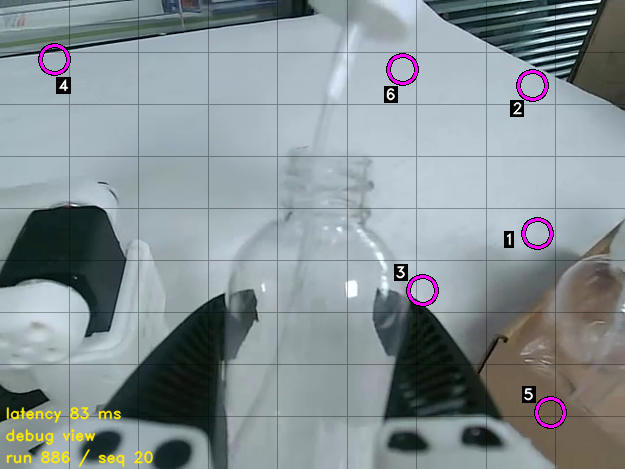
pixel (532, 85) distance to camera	19 inches
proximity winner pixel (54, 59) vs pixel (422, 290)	pixel (422, 290)
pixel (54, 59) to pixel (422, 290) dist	18 inches
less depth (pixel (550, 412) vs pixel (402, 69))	pixel (550, 412)
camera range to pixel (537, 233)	13 inches
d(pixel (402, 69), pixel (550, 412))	16 inches
